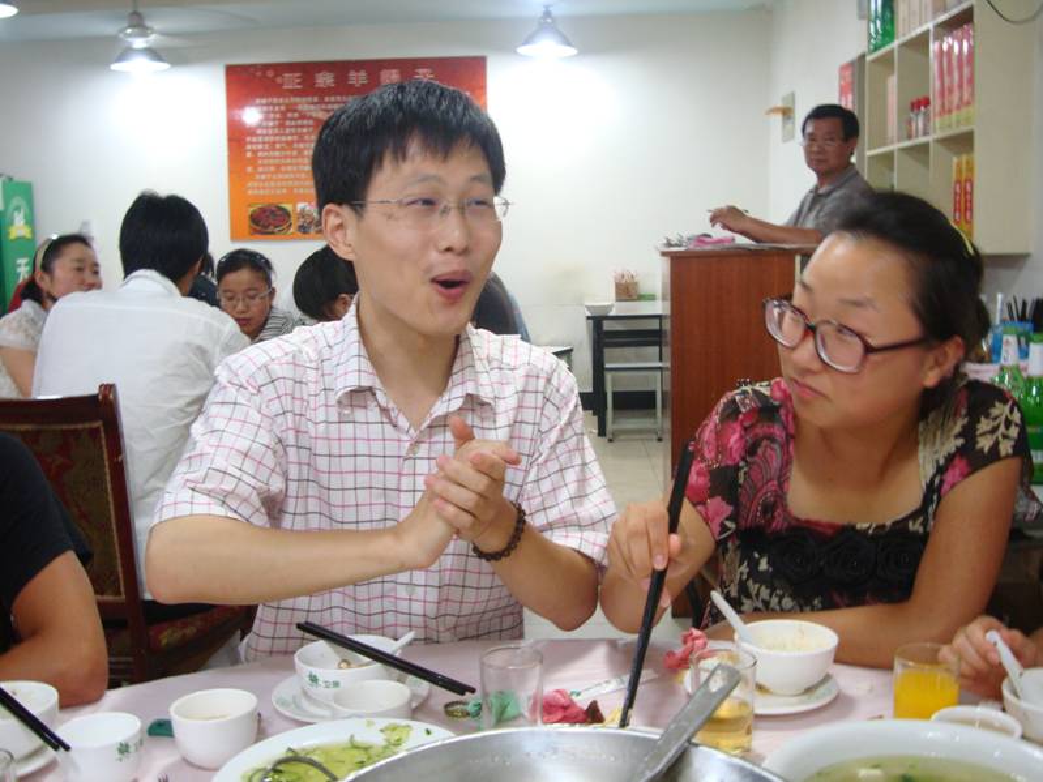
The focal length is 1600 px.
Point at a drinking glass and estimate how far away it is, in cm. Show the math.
Position in the image: (736, 703)
Edge pixels: (723, 646), (732, 753)
Size in pixels = sqrt((732 - 723)**2 + (753 - 646)**2) = 107 px
Real size ~ 8.0 cm
Distance from the camera = focal length * real size / size in pixels = 1600 * 8.0 / 107 = 119.6 cm
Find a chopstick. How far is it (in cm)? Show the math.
Position in the image: (655, 584)
Edge pixels: (622, 725), (692, 440)
Size in pixels = sqrt((692 - 622)**2 + (725 - 440)**2) = 293 px
Real size ~ 22.0 cm
Distance from the camera = focal length * real size / size in pixels = 1600 * 22.0 / 293 = 120.1 cm
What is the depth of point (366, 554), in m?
1.364
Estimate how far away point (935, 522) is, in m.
1.538
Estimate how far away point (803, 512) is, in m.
1.601
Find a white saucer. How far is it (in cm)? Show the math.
Position in the image: (317, 710)
Edge pixels: (272, 704), (430, 691)
Size in pixels = sqrt((430 - 272)**2 + (704 - 691)**2) = 159 px
Real size ~ 12.9 cm
Distance from the camera = focal length * real size / size in pixels = 1600 * 12.9 / 159 = 129.8 cm
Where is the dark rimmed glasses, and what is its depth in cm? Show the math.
Position in the image: (825, 337)
Edge pixels: (764, 317), (928, 341)
Size in pixels = sqrt((928 - 764)**2 + (341 - 317)**2) = 166 px
Real size ~ 15.6 cm
Distance from the camera = focal length * real size / size in pixels = 1600 * 15.6 / 166 = 150.4 cm
